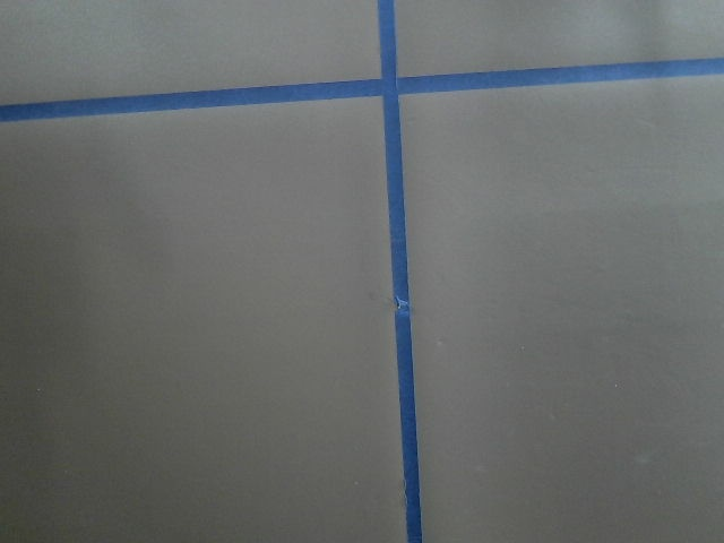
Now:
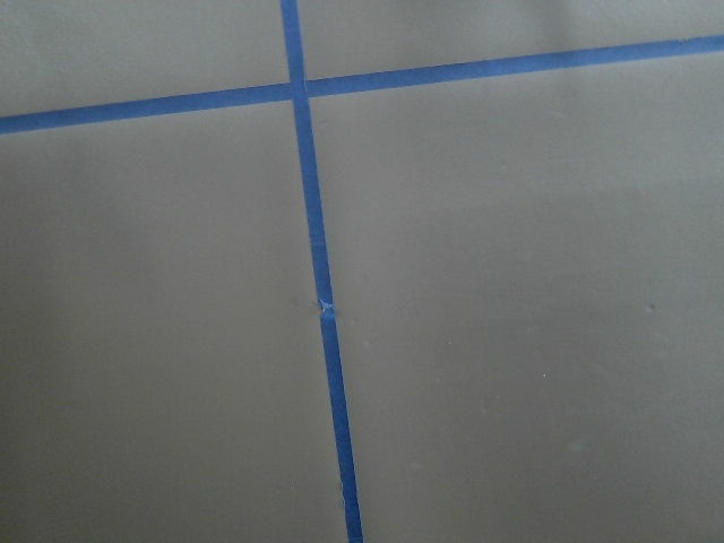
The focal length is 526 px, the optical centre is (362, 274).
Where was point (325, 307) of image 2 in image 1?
[400, 304]
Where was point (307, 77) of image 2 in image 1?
[398, 74]
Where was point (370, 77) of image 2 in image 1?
[461, 77]
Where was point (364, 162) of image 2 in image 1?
[450, 161]
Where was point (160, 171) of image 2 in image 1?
[247, 160]
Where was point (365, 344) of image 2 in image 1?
[438, 343]
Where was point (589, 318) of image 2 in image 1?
[666, 331]
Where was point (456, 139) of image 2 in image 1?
[543, 144]
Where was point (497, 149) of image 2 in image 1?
[583, 156]
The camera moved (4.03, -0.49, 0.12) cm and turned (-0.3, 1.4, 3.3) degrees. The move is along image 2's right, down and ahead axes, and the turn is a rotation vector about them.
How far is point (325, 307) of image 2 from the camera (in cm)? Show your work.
Match in image 1: (400, 304)
Lens distortion: small
Without the rotation = (400, 304) rotated by (0.3, -1.4, -3.3) degrees = (389, 299)
Parallax in x = 389 − 325 = 64 px
Pixels from centre = 389 − 362 = 27 px
Depth = (focal length × move right − pixels from centre × move ahead) / parallax = (526 × 4.03 − 27 × 0.12) / 64 = (2119.78 − 3.24) / 64 = 2116.54 / 64 = 33.1 cm
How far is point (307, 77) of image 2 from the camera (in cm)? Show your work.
Match in image 1: (398, 74)
Lens distortion: small
Without the rotation = (398, 74) rotated by (0.3, -1.4, -3.3) degrees = (374, 70)
Parallax in x = 374 − 307 = 67 px
Pixels from centre = 374 − 362 = 12 px
Depth = (focal length × move right − pixels from centre × move ahead) / parallax = (526 × 4.03 − 12 × 0.12) / 67 = (2119.78 − 1.44) / 67 = 2118.34 / 67 = 31.6 cm
